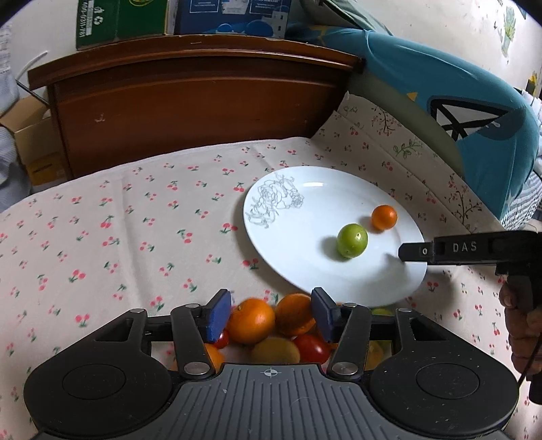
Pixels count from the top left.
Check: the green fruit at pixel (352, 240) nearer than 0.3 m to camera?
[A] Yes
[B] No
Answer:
A
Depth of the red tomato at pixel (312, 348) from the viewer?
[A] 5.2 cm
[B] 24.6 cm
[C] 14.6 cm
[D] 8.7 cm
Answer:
C
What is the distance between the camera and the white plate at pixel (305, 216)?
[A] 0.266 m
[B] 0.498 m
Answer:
A
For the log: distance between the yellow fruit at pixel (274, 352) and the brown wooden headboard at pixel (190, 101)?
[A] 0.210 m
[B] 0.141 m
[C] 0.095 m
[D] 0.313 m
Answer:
D
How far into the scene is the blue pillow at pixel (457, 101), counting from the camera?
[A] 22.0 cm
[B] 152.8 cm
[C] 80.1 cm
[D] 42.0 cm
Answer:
A
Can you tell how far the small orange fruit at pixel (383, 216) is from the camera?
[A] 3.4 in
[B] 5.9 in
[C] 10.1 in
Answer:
C
